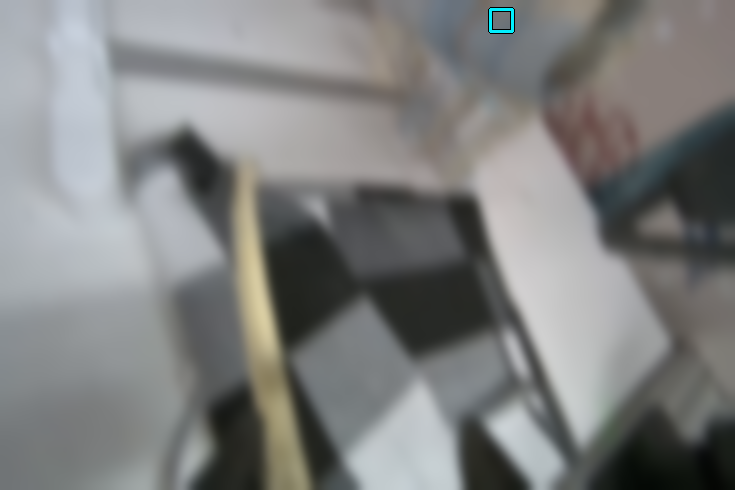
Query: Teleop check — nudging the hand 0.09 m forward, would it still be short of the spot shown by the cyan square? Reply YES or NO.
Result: YES.
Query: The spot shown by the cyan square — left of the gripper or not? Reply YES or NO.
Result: NO.
